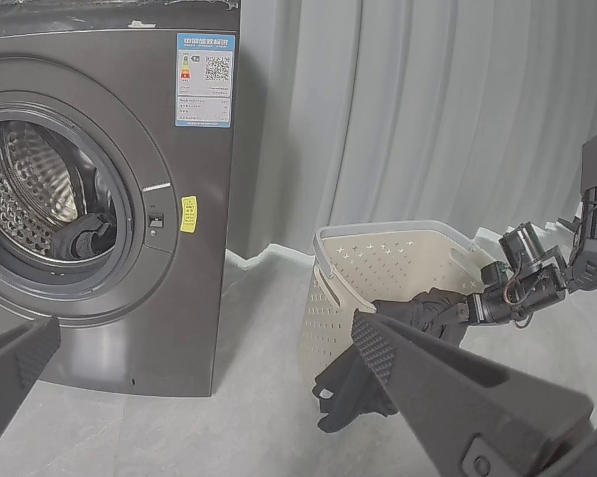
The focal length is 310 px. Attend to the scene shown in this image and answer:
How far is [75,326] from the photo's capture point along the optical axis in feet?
1.519

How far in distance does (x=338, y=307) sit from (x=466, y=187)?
107.6cm

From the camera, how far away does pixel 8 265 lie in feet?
1.272

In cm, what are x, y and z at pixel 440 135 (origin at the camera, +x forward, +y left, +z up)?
(116.8, -56.6, 36.6)

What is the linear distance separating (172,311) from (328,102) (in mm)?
768

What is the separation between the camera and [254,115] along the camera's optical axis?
867 millimetres

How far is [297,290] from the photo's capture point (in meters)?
1.058

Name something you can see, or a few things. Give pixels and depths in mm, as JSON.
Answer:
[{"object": "drum", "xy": [39, 190], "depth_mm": 549}]

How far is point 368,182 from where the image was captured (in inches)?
44.02

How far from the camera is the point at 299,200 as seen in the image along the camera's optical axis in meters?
1.121

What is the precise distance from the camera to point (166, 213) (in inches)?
15.61

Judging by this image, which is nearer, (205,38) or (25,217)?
(205,38)

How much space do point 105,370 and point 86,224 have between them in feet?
1.011

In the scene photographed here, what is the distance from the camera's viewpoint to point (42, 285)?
0.411m

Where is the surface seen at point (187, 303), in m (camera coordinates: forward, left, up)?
(0.487, 0.172, -0.111)

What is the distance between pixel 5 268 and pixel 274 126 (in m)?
0.796

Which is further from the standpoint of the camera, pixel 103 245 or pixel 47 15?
pixel 103 245

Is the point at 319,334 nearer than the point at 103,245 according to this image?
No
